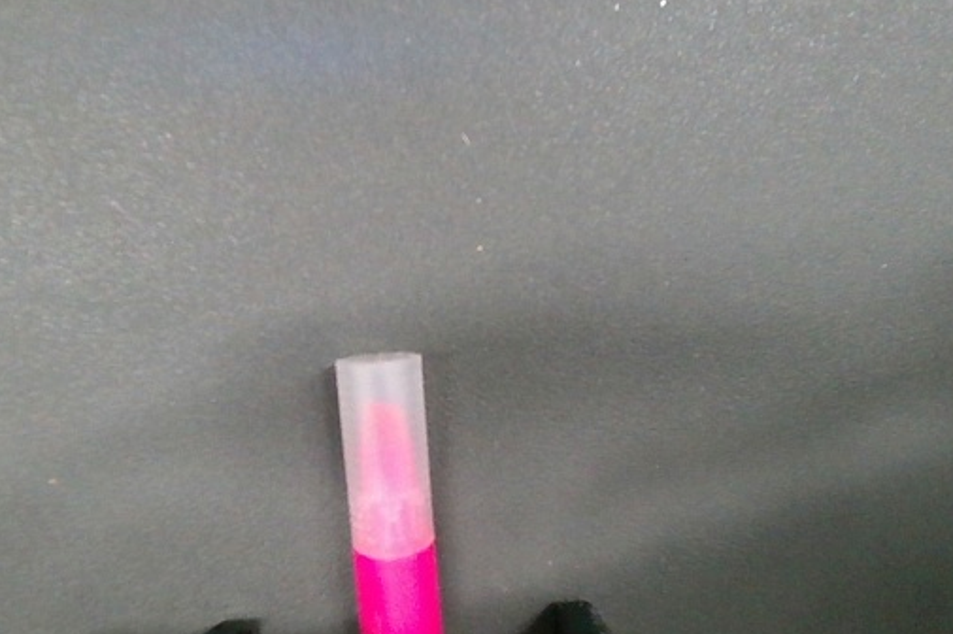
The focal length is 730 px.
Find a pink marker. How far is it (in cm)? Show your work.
Position in the image: (380, 387)
Edges: (356, 595), (439, 588)
Span in pixels = √((439 − 356)² + (595 − 588)²) = 83 px
Real span ≈ 1.5 cm
Distance from the camera = focal length × real span / span in pixels = 730 × 1.5 / 83 = 13.2 cm
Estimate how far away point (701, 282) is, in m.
0.14
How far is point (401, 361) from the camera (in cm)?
13.2
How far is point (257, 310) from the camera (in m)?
0.14
